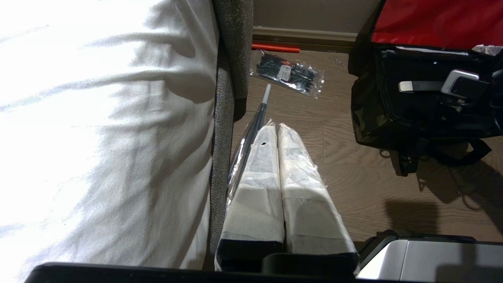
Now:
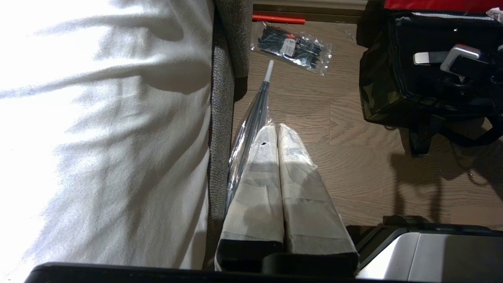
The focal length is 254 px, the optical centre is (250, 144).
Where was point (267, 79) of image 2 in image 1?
[265, 101]
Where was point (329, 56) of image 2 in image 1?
[322, 81]
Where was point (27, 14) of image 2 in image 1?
[89, 30]
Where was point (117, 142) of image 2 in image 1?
[145, 130]
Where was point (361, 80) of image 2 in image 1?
[353, 105]
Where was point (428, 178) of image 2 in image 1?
[419, 196]
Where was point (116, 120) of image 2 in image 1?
[145, 113]
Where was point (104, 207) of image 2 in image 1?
[133, 180]
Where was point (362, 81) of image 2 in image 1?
[354, 106]
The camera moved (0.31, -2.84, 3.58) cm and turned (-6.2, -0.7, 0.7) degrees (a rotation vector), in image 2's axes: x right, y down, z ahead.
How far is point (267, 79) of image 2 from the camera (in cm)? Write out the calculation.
In image 1: (265, 101)
Lens distortion: small
With the camera's turn undone = (265, 101) rotated by (6.2, 0.7, -0.7) degrees = (268, 72)
Shift in y = 72 - 79 = -7 px, too small to triangulate
Depth ~ 68.9 cm
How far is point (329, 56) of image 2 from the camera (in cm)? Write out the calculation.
In image 1: (322, 81)
Lens distortion: small
With the camera's turn undone = (322, 81) rotated by (6.2, 0.7, -0.7) degrees = (327, 50)
Shift in y = 50 - 56 = -6 px, too small to triangulate
Depth ~ 71.4 cm
